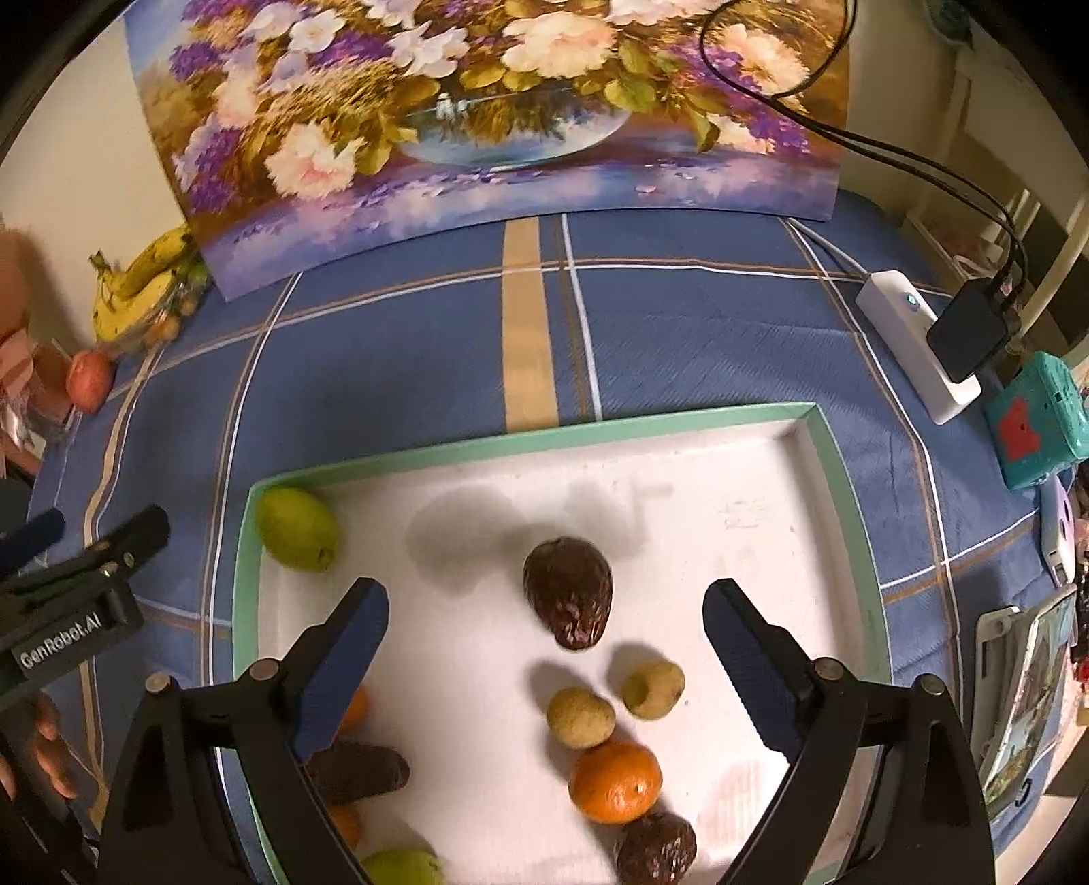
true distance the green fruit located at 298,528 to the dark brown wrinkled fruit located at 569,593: 5 inches
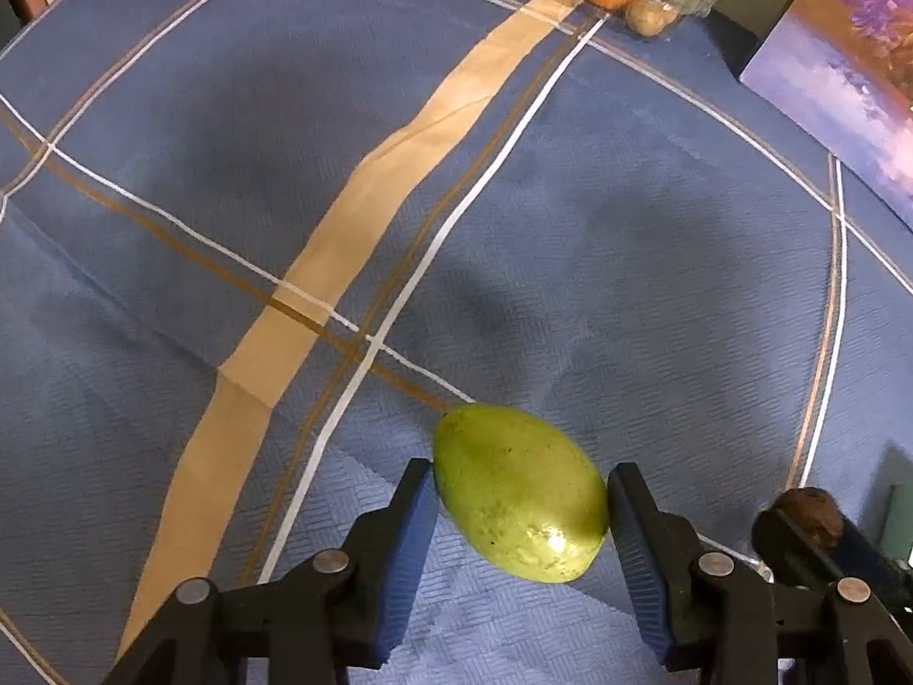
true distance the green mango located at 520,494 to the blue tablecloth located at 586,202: 6 inches
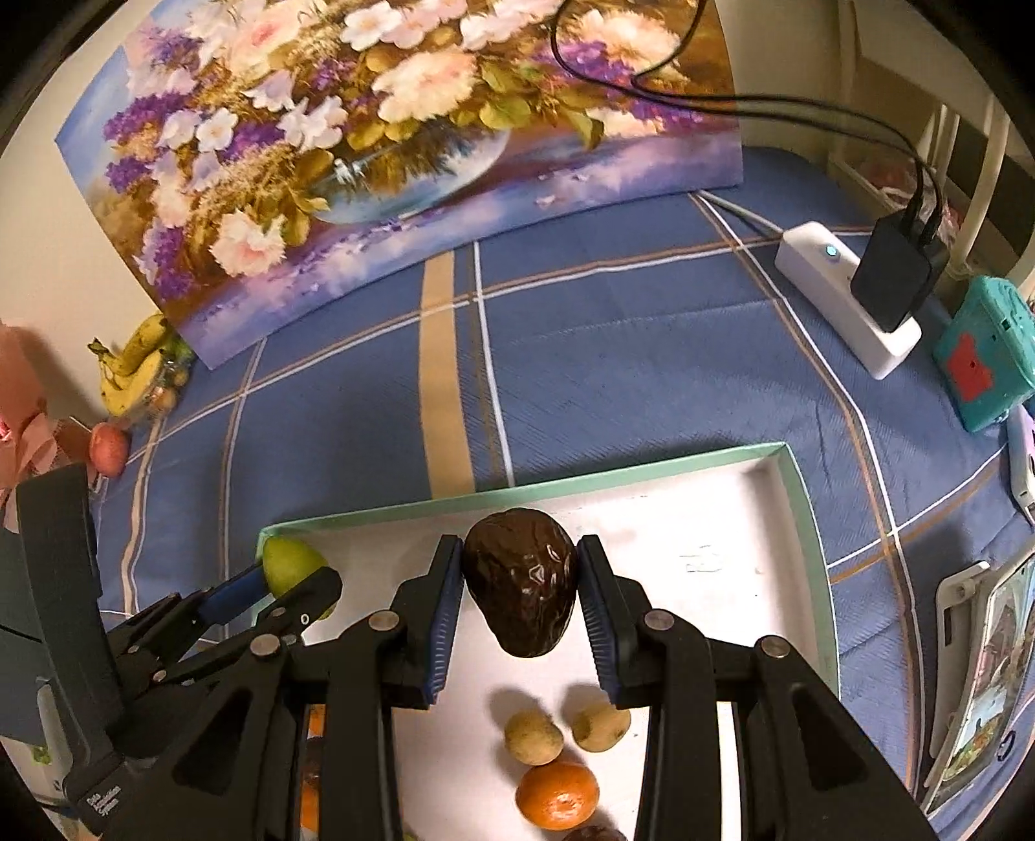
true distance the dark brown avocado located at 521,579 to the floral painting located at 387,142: 12 inches
